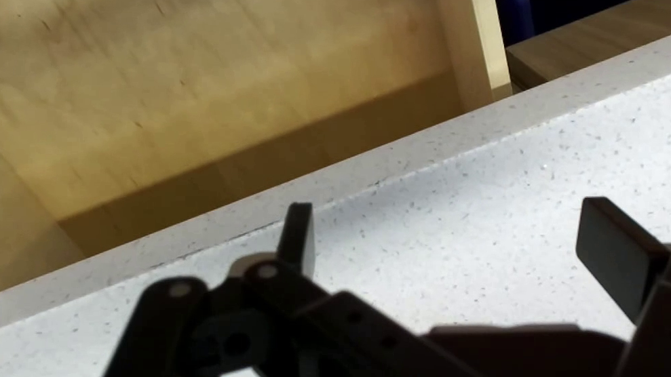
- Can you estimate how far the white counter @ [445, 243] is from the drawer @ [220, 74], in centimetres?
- 20.5 centimetres
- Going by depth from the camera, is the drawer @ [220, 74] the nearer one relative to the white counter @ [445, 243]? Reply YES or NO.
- NO
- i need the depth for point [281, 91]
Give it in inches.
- 14.7 inches
